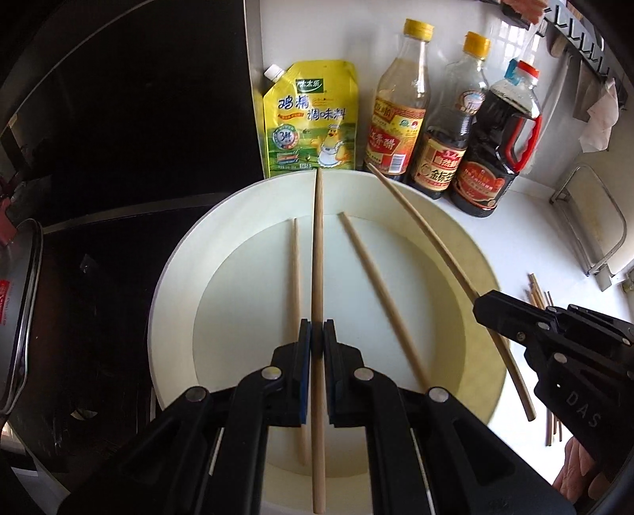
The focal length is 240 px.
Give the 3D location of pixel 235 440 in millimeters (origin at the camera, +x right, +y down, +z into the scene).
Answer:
(-21, 45, 48)

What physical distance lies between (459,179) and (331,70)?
0.787ft

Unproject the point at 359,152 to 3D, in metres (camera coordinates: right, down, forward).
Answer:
(0.065, -0.168, 0.332)

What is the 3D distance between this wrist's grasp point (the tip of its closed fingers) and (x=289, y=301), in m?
0.093

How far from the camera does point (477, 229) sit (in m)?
0.311

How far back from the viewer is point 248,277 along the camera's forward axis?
0.758 ft

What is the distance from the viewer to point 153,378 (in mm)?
125

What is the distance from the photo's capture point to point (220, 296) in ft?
0.722

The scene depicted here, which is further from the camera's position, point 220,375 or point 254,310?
point 254,310

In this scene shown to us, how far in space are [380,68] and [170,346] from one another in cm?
38.7

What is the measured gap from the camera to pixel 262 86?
241 millimetres

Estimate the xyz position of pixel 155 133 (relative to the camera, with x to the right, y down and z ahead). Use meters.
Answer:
(-0.195, -0.160, 0.215)

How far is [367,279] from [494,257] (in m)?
0.218

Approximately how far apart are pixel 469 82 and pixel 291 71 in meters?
0.218

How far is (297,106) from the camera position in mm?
265

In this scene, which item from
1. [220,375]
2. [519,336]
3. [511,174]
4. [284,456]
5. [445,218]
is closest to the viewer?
[519,336]

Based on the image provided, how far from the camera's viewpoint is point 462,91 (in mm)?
185

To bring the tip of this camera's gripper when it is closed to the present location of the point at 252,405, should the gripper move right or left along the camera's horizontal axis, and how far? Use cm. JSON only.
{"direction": "left", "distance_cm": 1.9}

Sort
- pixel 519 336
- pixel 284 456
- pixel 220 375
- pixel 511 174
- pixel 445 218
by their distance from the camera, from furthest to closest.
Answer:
pixel 511 174, pixel 445 218, pixel 220 375, pixel 284 456, pixel 519 336

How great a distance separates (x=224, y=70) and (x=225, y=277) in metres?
0.214

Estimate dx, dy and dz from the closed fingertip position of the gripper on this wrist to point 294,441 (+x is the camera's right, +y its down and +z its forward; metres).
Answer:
(-0.017, 0.105, 0.025)

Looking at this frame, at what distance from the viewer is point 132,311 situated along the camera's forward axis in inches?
8.90

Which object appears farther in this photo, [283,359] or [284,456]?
[284,456]

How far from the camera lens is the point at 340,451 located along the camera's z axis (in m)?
0.152

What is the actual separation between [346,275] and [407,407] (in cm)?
17.5

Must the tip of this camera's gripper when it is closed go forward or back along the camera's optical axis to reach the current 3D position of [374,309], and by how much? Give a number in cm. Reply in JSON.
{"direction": "forward", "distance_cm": 8.9}

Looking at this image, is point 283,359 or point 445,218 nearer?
point 283,359
